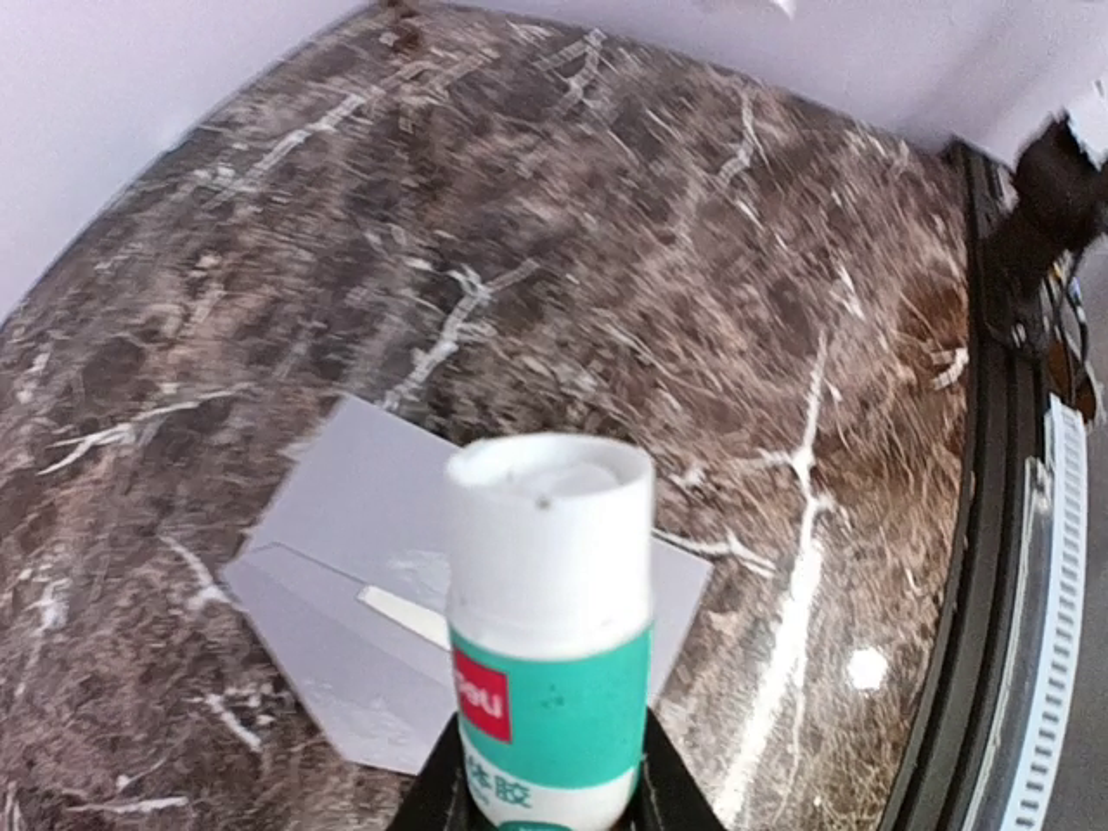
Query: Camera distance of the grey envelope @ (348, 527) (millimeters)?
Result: ~290 millimeters
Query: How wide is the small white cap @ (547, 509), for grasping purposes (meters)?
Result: ~0.020 meters
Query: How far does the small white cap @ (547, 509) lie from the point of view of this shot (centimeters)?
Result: ~5.1 centimeters
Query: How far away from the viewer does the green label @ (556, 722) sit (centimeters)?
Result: ~5.6 centimeters
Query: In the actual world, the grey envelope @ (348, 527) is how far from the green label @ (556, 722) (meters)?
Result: ~0.256 meters
